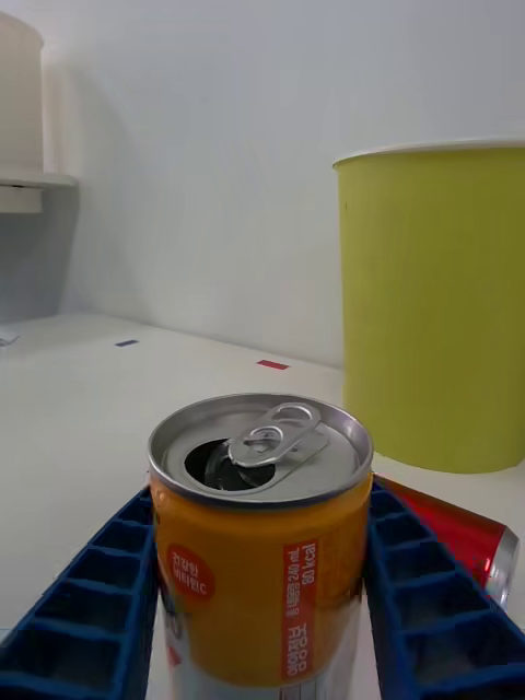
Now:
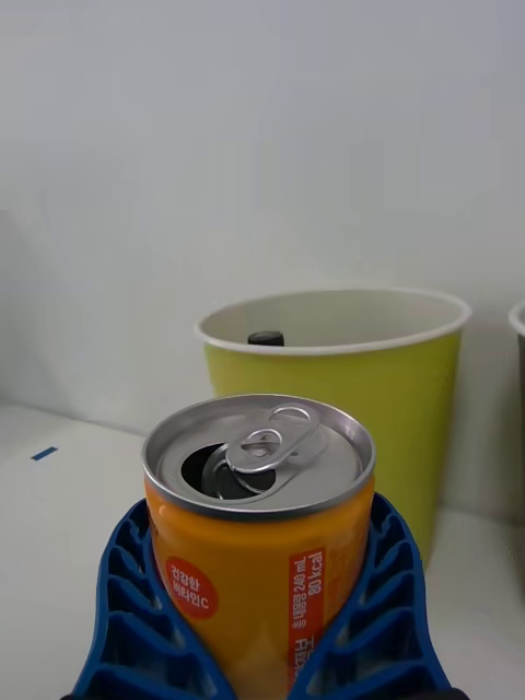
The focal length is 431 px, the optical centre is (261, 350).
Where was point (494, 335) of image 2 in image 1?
out of view
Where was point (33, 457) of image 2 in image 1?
[117, 344]
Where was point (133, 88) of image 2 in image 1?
out of view
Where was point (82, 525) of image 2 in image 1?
[171, 389]
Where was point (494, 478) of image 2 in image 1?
out of view
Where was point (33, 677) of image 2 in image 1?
[140, 470]
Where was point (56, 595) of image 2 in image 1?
[152, 427]
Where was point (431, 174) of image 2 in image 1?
out of view
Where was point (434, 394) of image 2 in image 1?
out of view
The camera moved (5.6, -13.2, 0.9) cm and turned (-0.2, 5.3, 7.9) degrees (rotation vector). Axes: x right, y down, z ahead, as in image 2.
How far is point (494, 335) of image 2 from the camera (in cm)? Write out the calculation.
In image 1: out of view, so can't triangulate
Depth ≈ 36.4 cm
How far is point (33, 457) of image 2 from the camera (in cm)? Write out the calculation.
In image 1: (117, 344)
Lens distortion: small
Without the rotation = (117, 344) rotated by (0.2, -5.3, -7.9) degrees = (72, 366)
Shift in y = 366 − 457 = -91 px
Pixels from centre = 366 − 350 = 16 px
Depth = (focal length × move down − pixels from centre × move ahead) / shift = (431 × (-13.2) − 16 × 0.9) / (-91) = (-5689.2 − 14.4) / (-91) = -5703.6 / (-91) = 62.7 cm
